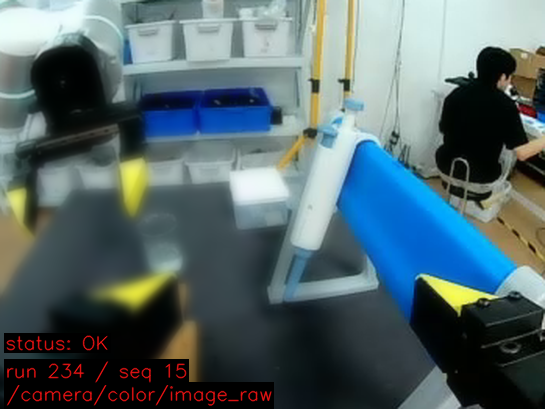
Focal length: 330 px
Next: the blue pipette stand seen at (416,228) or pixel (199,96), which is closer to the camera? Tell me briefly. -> The blue pipette stand seen at (416,228) is nearer the lens.
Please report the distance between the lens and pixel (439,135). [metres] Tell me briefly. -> Looks like 2.57 m.
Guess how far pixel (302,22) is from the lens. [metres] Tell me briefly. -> Close to 1.97 m.
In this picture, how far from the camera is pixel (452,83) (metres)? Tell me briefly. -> Looks like 2.01 m.
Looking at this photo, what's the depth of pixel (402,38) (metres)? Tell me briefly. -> 2.19 m, roughly.
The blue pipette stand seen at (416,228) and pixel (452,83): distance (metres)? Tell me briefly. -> roughly 2.35 m
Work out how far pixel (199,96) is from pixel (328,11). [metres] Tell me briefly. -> 1.10 m or so.
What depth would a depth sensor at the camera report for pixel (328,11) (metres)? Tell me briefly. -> That's 2.03 m.
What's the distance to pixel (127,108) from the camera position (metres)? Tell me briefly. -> That's 0.27 m.
